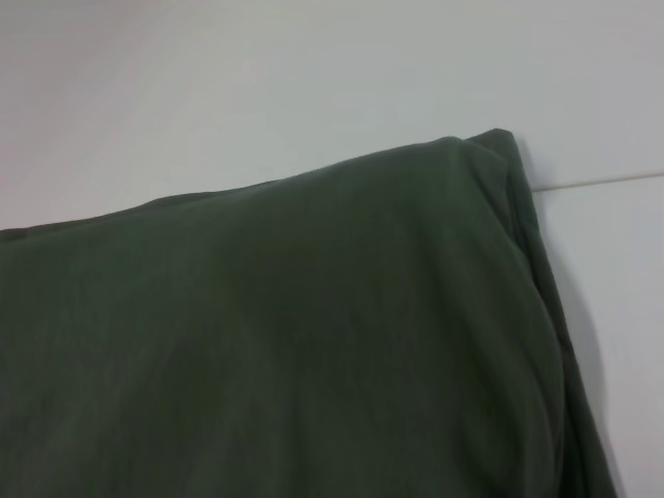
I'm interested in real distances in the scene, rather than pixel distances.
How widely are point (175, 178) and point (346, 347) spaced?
168mm

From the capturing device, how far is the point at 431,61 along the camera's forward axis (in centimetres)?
37.2

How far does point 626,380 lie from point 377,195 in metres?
0.123

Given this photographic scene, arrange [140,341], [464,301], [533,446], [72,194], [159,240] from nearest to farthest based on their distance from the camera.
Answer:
[533,446], [464,301], [140,341], [159,240], [72,194]

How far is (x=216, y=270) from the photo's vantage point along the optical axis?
0.903ft

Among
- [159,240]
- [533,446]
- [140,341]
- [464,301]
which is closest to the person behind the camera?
[533,446]

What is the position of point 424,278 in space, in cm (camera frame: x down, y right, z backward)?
(1.1, 3.4, -24.6)

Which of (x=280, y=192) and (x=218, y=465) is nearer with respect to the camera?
(x=218, y=465)

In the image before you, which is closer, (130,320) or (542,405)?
(542,405)

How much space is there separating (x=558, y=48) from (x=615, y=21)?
0.037 meters

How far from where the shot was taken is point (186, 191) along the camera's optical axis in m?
0.345

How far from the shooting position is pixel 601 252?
251 mm

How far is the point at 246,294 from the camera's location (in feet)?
0.865

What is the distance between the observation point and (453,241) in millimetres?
249

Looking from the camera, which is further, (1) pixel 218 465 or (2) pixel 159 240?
(2) pixel 159 240

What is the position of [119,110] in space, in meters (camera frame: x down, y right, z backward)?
(-0.094, -0.146, -0.424)

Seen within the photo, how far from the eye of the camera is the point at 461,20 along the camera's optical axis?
395mm

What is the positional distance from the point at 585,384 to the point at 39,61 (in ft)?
1.577

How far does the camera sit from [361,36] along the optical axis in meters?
0.412

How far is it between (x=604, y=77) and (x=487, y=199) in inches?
4.57

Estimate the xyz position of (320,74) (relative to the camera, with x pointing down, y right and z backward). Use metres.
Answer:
(-0.110, -0.011, -0.393)

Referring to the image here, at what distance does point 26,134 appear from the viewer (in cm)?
43.4

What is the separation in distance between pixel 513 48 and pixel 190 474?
0.924ft
